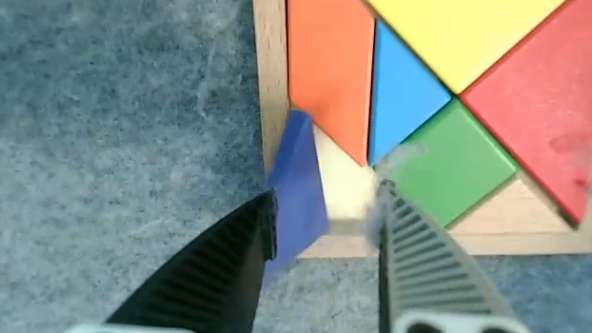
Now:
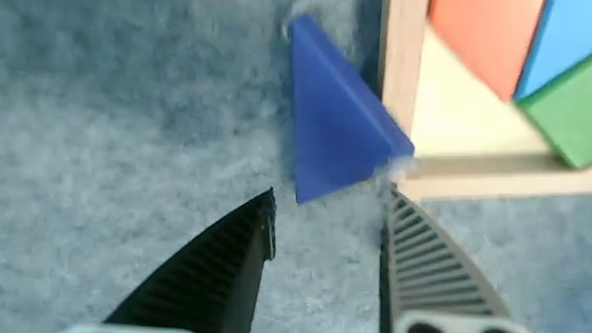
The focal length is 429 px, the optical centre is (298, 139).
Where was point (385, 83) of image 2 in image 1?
[265, 149]
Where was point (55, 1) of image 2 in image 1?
[16, 79]
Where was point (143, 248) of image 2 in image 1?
[68, 310]
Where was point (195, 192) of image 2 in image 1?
[117, 251]
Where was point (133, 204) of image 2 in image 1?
[62, 261]
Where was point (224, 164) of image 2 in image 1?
[142, 222]
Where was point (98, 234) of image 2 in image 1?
[29, 292]
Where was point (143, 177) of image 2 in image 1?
[72, 234]
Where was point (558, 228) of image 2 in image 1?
hidden
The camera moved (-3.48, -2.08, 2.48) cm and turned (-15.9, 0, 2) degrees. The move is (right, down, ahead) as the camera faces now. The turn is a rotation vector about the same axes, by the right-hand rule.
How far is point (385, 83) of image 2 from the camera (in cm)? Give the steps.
Match in image 1: (265, 149)
Lens distortion: small
Without the rotation = (265, 149) rotated by (15.9, 0, -2) degrees = (262, 29)
Shift in x = 262 − 385 = -123 px
Pixels from centre = 262 − 298 = -36 px
Depth = (focal length × move right − pixels from centre × move ahead) / shift = (429 × (-3.48) − (-36) × 2.48) / (-123) = (-1492.92 − (-89.28)) / (-123) = -1403.64 / (-123) = 11.4 cm
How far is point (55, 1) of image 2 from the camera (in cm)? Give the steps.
Match in image 1: (16, 79)
Lens distortion: small
Without the rotation = (16, 79) rotated by (15.9, 0, -2) degrees = (-11, -40)
Shift in x = -11 − 55 = -66 px
Pixels from centre = -11 − 298 = -309 px
Depth = (focal length × move right − pixels from centre × move ahead) / shift = (429 × (-3.48) − (-309) × 2.48) / (-66) = (-1492.92 − (-766.32)) / (-66) = -726.6 / (-66) = 11.0 cm
